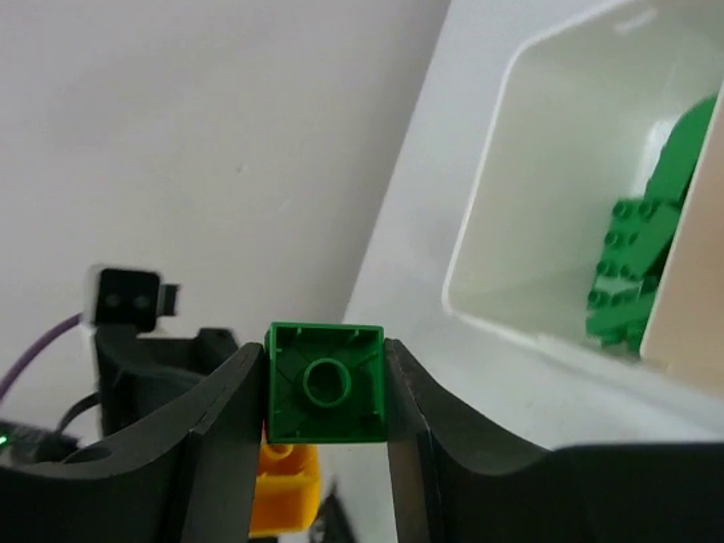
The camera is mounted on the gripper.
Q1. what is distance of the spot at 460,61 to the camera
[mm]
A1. Looks like 540 millimeters.

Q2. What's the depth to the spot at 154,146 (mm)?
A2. Somewhere near 607 millimeters.

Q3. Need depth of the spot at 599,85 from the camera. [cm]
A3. Somewhere near 26.9 centimeters.

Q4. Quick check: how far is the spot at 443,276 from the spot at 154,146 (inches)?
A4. Roughly 14.8 inches in a straight line.

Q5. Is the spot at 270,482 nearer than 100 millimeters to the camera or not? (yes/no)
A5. No.

